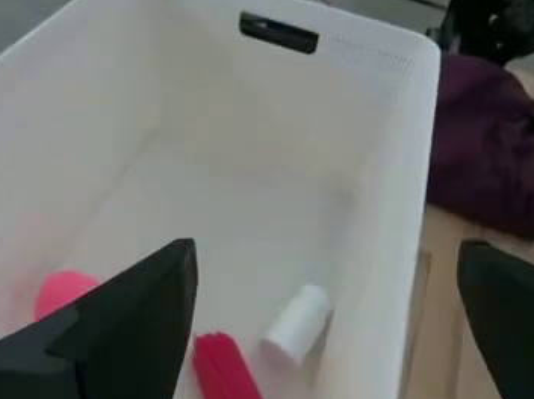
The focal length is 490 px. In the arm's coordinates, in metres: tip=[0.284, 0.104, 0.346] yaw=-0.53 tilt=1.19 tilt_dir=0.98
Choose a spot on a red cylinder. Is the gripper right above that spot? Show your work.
Red cylinder: pixel (233, 381)
Spot straight below the gripper: below the picture
Error right in the picture ≈ -0.010 m
Error up in the picture ≈ 0.115 m
Picture right, in the arm's axes = (cos(yaw), sin(yaw)) = (cos(-0.53), sin(-0.53)) = (0.863, -0.506)
Picture up, in the arm's axes = (-sin(yaw), cos(yaw)) = (0.506, 0.863)
Move = error right * picture right + error up * picture up = -0.010 * (0.863, -0.506) + 0.115 * (0.506, 0.863) = (0.050, 0.104) m
Goal = tip + move = (0.284, 0.104) + (0.050, 0.104) = (0.334, 0.208) m
Distance to move = sqrt(0.050^2 + 0.104^2) = 0.115 m
Lined up (within 0.02 m)? 0.115 >= 0.02, so no
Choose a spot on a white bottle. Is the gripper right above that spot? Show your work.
White bottle: pixel (294, 322)
Spot straight below the gripper: below the picture
Error right in the picture ≈ 0.042 m
Error up in the picture ≈ 0.176 m
Picture right, in the arm's axes = (cos(yaw), sin(yaw)) = (cos(-0.53), sin(-0.53)) = (0.863, -0.506)
Picture up, in the arm's axes = (-sin(yaw), cos(yaw)) = (0.506, 0.863)
Move = error right * picture right + error up * picture up = 0.042 * (0.863, -0.506) + 0.176 * (0.506, 0.863) = (0.125, 0.131) m
Goal = tip + move = (0.284, 0.104) + (0.125, 0.131) = (0.409, 0.235) m
Distance to move = sqrt(0.125^2 + 0.131^2) = 0.181 m
Lined up (within 0.02 m)? 0.181 >= 0.02, so no
